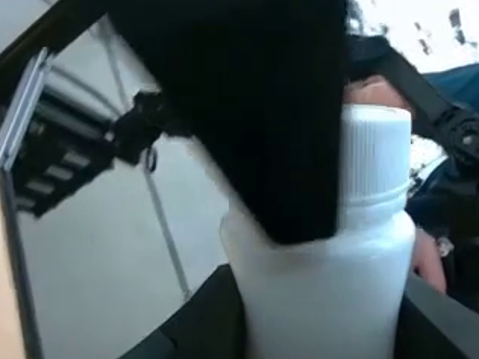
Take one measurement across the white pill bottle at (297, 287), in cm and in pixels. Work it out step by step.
Actual size ~ 3.0 cm
Endpoints: (238, 287), (405, 287)
Apparent size = 405 - 238 = 167 px
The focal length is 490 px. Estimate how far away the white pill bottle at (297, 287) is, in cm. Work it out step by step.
Distance = focal length * actual size / apparent size = 490 * 3.0 / 167 = 8.8 cm
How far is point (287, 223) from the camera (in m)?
0.079
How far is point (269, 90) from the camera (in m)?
0.066
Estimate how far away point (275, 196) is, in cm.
7.6
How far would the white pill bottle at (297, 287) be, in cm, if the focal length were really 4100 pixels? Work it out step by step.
Distance = focal length * actual size / apparent size = 4100 * 3.0 / 167 = 73.7 cm
